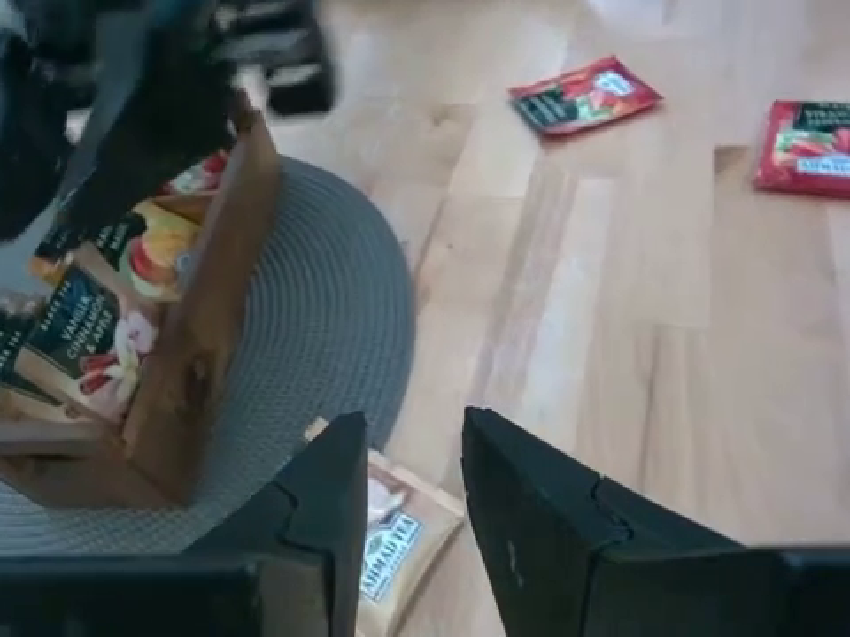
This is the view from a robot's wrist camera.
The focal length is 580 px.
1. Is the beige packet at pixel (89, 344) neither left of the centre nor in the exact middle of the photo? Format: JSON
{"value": "no"}
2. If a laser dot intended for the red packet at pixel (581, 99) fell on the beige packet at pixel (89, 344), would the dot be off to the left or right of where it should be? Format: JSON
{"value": "left"}
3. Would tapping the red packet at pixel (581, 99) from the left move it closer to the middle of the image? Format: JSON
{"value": "no"}
